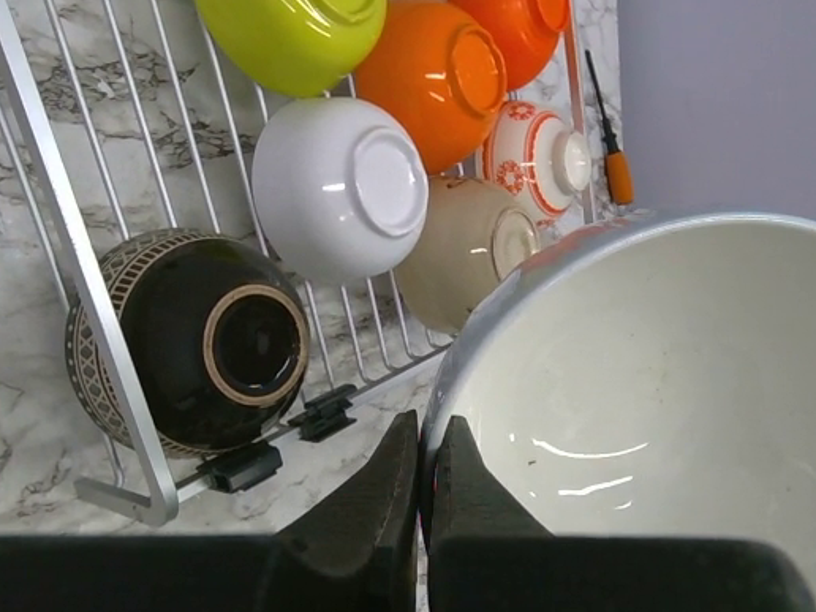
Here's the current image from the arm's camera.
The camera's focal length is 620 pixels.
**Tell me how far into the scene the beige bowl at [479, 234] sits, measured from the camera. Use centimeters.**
Looks like 40.3 centimeters.

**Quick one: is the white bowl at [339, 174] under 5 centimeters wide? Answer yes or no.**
no

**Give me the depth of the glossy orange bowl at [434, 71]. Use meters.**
The camera is 0.378 meters from the glossy orange bowl at [434, 71].

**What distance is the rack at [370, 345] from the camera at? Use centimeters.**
47.0 centimeters, roughly.

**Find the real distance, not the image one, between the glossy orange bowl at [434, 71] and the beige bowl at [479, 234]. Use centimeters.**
Close to 10.3 centimeters.

